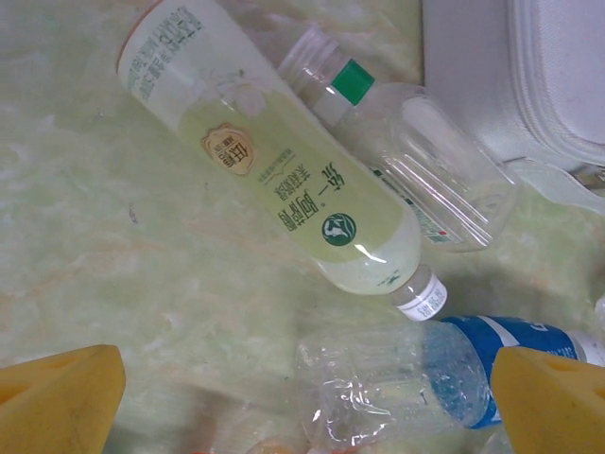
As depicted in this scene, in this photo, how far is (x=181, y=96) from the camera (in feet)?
0.568

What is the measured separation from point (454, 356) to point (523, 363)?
15.9 centimetres

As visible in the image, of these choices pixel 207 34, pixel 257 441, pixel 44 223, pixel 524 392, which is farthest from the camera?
pixel 257 441

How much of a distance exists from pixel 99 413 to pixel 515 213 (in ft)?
1.005

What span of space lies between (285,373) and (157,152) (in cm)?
15.6

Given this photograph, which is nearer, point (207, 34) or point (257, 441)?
point (207, 34)

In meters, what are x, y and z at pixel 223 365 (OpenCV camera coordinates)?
(-0.048, 0.083, 0.223)

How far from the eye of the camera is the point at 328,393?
9.29 inches

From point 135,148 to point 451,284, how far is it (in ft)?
0.762

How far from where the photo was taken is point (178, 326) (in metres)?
0.217

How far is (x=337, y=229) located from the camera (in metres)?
0.187

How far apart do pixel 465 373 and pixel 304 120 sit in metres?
0.170

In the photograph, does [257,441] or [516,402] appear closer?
[516,402]

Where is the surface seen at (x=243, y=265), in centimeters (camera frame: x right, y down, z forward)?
(-3.7, 2.4, 23.0)

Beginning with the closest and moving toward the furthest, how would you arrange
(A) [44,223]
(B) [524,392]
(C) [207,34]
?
(B) [524,392] → (C) [207,34] → (A) [44,223]

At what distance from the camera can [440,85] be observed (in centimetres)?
25.4

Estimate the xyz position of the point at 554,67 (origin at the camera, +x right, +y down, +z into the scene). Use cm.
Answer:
(13.1, -8.3, 19.1)

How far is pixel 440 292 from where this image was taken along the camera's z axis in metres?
0.218

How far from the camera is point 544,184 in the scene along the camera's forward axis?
25.1 centimetres

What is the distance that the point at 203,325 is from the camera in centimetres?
22.1

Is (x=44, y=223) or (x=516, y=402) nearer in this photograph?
(x=516, y=402)

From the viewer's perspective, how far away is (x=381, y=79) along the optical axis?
0.267 metres

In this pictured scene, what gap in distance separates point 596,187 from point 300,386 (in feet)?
0.739
